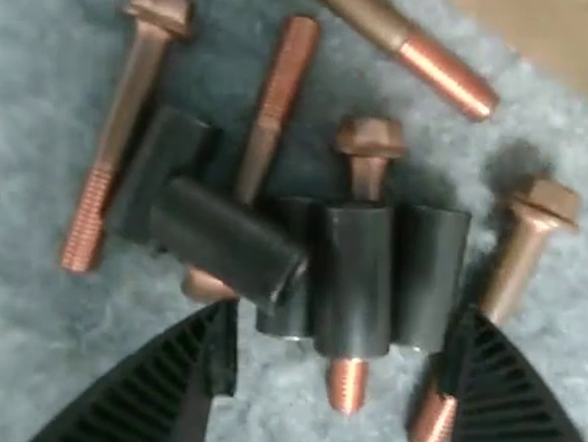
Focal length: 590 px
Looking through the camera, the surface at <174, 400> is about 0.10 meters away.
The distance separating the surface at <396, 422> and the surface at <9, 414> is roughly 0.10 meters.
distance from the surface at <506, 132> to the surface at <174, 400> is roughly 0.10 meters
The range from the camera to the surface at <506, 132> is 0.15 meters.
